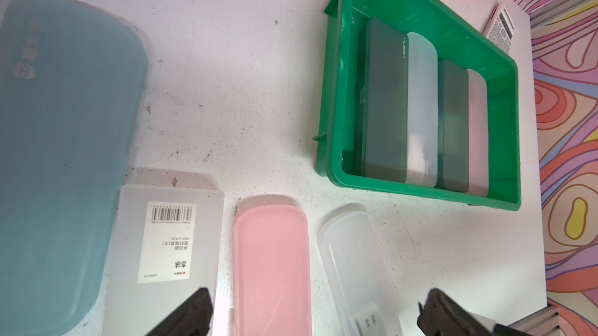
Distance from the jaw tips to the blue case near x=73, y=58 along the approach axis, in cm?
11.1 centimeters more.

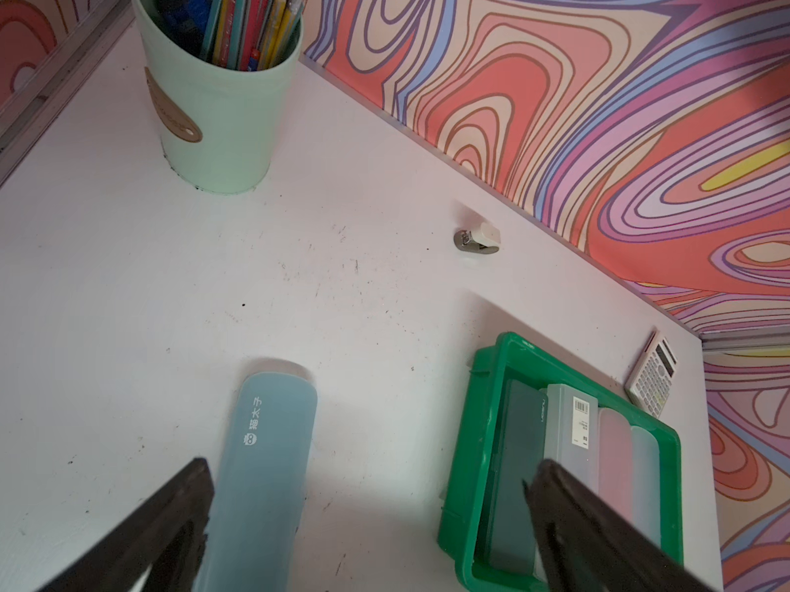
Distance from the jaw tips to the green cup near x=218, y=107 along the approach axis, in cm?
20.5 centimeters more.

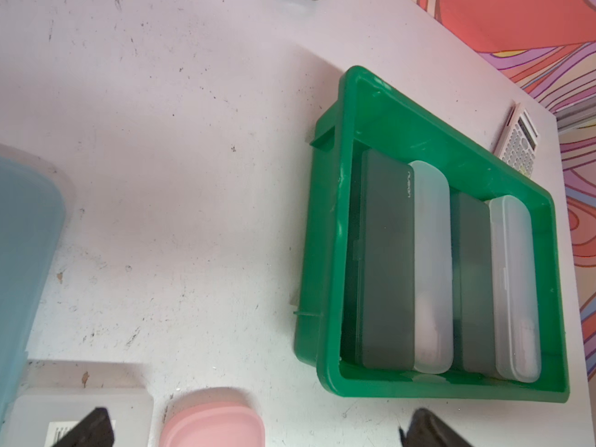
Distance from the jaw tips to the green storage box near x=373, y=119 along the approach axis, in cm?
26.4 centimeters more.

